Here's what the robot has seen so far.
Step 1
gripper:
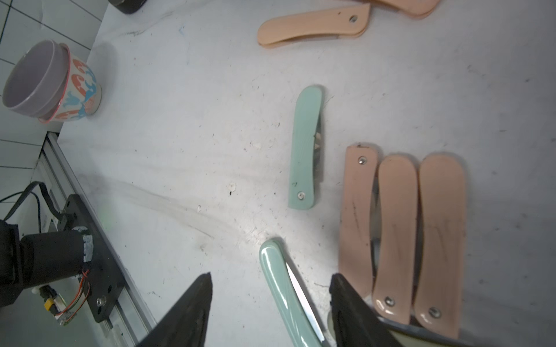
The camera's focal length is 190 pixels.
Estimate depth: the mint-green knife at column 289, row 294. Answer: Estimated at 6.1 inches.
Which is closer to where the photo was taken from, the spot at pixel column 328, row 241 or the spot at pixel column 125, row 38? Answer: I'd say the spot at pixel column 328, row 241.
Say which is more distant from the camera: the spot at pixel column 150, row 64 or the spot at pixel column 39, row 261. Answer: Probably the spot at pixel column 150, row 64.
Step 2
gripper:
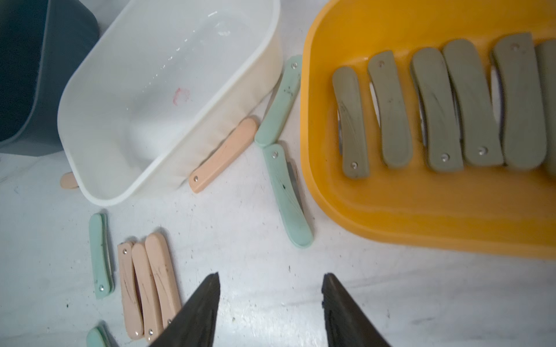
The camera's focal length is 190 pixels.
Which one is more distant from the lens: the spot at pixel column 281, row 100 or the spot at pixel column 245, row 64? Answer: That's the spot at pixel column 281, row 100.
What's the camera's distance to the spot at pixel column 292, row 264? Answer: 7.2 inches from the camera.
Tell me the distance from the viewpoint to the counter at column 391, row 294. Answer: Roughly 6.2 inches.
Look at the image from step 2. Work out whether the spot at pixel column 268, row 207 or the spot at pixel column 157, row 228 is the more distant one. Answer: The spot at pixel column 157, row 228, by depth.
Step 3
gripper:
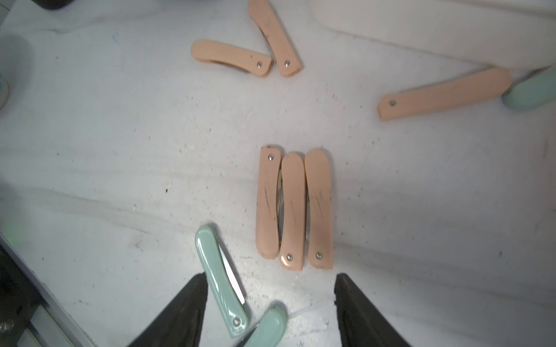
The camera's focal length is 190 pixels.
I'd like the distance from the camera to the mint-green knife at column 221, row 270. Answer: The mint-green knife at column 221, row 270 sits about 7.3 inches away.
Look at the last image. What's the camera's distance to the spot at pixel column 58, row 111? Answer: 10.7 inches from the camera.
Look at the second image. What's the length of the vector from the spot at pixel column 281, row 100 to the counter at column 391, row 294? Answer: Estimated: 7.5 inches.
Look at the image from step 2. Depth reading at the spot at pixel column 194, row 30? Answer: About 10.2 inches from the camera.
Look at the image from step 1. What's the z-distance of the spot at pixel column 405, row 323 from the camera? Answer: Close to 4.7 inches.
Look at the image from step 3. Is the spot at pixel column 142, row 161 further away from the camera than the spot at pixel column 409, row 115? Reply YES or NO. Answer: YES
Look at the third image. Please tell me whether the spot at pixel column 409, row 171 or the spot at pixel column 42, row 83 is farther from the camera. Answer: I'd go with the spot at pixel column 42, row 83.
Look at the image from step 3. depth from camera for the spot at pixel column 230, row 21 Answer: Maybe 9.3 inches.
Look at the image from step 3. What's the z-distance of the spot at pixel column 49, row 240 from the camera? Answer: The spot at pixel column 49, row 240 sits about 9.5 inches away.
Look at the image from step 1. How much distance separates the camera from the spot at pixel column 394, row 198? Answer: 5.1 inches from the camera.
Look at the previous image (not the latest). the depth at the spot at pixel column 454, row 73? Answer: Somewhere near 6.2 inches.
